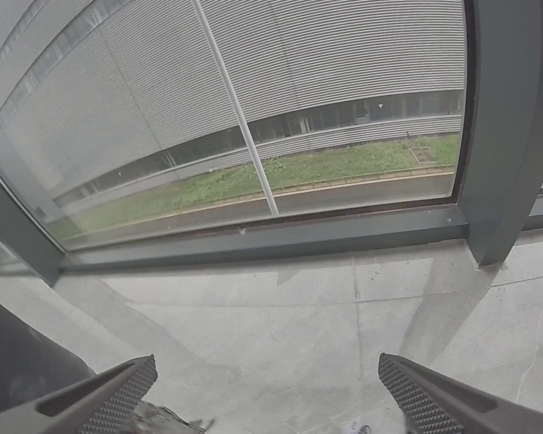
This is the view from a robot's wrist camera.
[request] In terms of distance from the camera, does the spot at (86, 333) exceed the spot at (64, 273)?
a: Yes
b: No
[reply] b
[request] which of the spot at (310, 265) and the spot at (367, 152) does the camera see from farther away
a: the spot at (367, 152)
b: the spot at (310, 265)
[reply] b
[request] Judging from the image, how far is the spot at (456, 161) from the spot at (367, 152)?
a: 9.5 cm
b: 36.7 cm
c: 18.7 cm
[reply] c
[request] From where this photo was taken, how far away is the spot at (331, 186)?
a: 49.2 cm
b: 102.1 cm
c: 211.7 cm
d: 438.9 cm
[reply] a
